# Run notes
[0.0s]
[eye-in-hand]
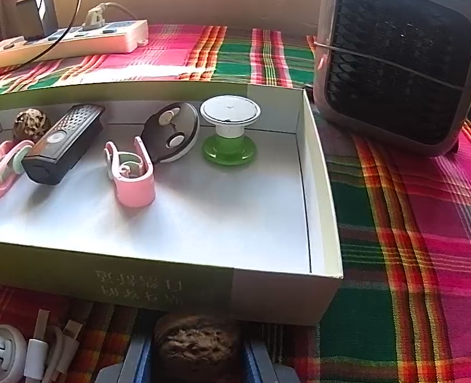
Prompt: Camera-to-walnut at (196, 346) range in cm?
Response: 10.2 cm.

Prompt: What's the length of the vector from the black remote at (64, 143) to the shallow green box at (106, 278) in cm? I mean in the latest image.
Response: 10.6 cm.

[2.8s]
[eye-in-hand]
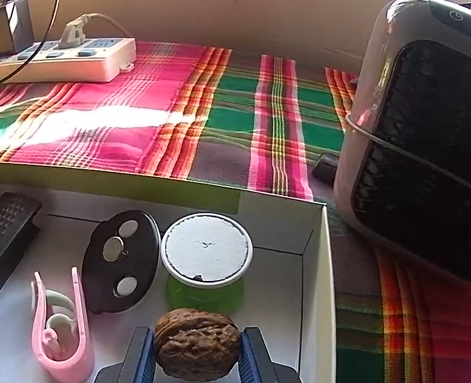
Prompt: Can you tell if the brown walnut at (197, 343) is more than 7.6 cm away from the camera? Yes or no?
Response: Yes.

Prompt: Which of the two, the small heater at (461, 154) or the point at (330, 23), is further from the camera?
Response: The point at (330, 23).

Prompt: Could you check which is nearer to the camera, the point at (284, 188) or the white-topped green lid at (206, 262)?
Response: The white-topped green lid at (206, 262).

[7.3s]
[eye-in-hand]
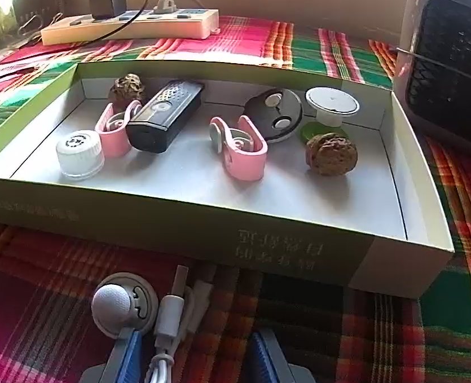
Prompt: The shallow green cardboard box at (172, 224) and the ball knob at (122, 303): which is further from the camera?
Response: The shallow green cardboard box.

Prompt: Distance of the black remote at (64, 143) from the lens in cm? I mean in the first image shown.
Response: 18.6 cm.

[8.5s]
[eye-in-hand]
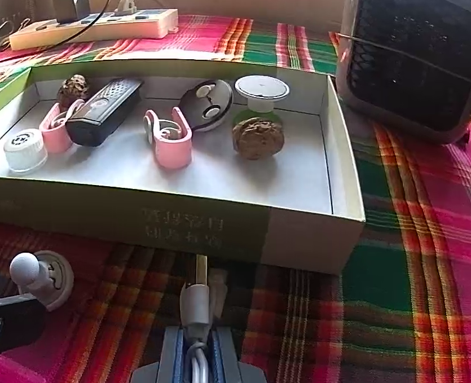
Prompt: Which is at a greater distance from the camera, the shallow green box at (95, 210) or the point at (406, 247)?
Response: The point at (406, 247).

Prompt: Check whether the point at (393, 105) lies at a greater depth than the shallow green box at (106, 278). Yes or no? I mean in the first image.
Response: Yes.

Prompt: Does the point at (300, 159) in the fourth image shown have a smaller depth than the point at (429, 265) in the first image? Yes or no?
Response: No.

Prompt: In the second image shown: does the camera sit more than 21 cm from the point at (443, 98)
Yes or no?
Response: No.

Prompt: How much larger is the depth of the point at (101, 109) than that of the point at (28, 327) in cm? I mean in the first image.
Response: 9.6 cm.

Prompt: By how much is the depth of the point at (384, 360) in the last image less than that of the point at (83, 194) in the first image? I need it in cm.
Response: 6.5 cm.

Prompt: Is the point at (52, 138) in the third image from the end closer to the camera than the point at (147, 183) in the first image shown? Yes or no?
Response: No.

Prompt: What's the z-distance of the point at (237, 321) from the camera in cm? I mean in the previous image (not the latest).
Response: 13.0 cm.

